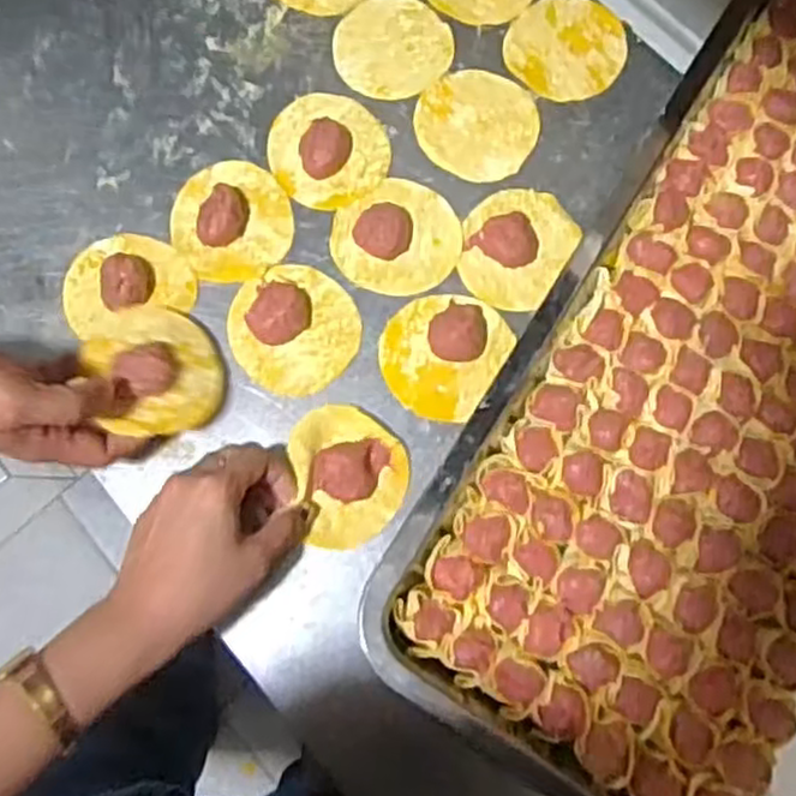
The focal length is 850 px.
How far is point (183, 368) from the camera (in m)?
0.513
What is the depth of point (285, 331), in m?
0.534
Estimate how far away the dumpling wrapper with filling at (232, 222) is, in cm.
57.2
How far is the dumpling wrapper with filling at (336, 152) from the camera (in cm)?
58.9
